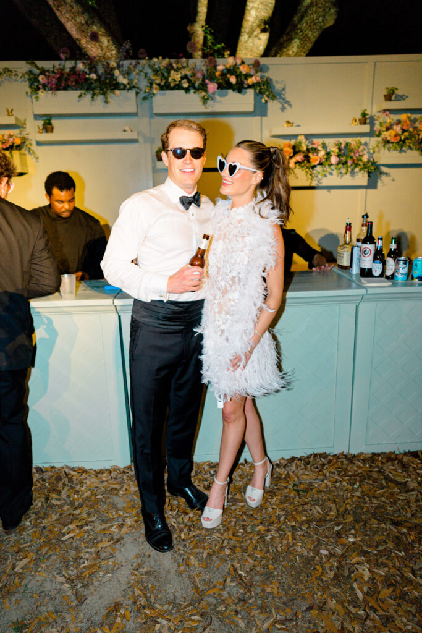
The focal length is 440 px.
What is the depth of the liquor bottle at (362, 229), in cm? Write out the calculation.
Edges: (366, 211), (358, 242)
Physical size ≈ 18.9 cm
Apparent size = sqrt((366 - 358)^2 + (242 - 211)^2) = 32 px
Distance = focal length * physical size / apparent size = 440 * 18.9 / 32 = 259.9 cm
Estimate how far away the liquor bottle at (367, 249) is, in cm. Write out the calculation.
Edges: (371, 221), (364, 277)
Physical size ≈ 31.4 cm
Apparent size = sqrt((371 - 364)^2 + (277 - 221)^2) = 56 px
Distance = focal length * physical size / apparent size = 440 * 31.4 / 56 = 246.7 cm
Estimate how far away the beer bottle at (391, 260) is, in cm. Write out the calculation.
Edges: (396, 236), (386, 278)
Physical size ≈ 23.3 cm
Apparent size = sqrt((396 - 386)^2 + (278 - 236)^2) = 43 px
Distance = focal length * physical size / apparent size = 440 * 23.3 / 43 = 238.4 cm
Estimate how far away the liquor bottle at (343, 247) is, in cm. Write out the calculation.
Edges: (348, 218), (344, 269)
Physical size ≈ 30.9 cm
Apparent size = sqrt((348 - 344)^2 + (269 - 218)^2) = 51 px
Distance = focal length * physical size / apparent size = 440 * 30.9 / 51 = 266.6 cm
